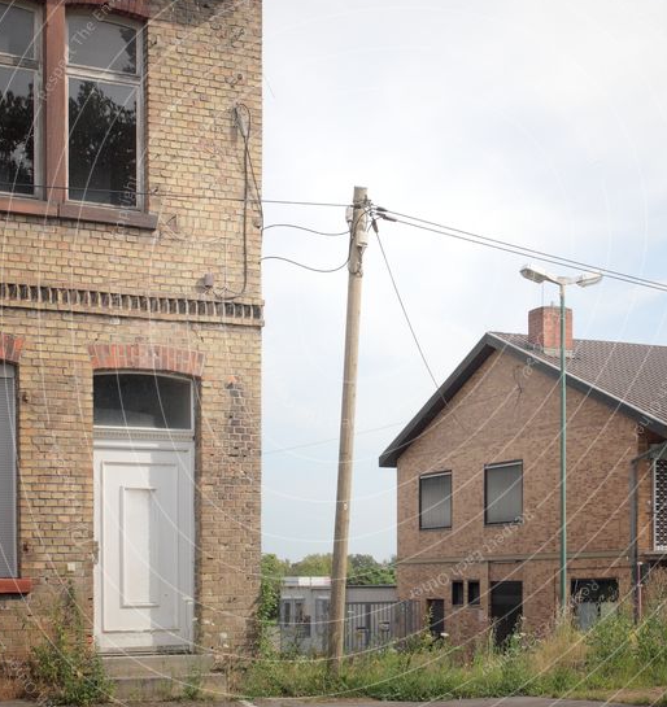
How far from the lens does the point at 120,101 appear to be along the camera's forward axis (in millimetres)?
11489

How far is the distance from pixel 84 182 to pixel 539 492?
2115 centimetres

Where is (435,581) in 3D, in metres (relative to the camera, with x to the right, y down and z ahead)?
(2.80, 6.28, 34.92)

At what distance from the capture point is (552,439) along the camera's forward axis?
29700mm

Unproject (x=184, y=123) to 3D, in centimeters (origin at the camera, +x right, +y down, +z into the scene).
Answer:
(-136, -210, 1161)

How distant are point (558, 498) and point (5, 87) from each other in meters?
21.0

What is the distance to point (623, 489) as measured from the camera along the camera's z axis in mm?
27428

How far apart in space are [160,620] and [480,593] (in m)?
22.4

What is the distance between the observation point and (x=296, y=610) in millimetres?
19957

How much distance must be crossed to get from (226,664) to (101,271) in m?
3.76

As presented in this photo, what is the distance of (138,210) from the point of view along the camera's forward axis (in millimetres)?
10902

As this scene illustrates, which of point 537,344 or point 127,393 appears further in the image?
point 537,344

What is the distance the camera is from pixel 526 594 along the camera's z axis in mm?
30508

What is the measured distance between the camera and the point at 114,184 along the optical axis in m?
11.1

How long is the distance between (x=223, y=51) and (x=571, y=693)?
7329 millimetres

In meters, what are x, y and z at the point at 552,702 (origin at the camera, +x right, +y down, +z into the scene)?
(2.14, 3.41, 12.39)

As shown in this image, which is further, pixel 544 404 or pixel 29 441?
pixel 544 404

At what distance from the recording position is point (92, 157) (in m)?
11.2

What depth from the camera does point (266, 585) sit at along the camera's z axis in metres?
13.0

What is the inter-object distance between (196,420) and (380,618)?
19969mm

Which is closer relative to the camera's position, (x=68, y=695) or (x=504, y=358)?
(x=68, y=695)
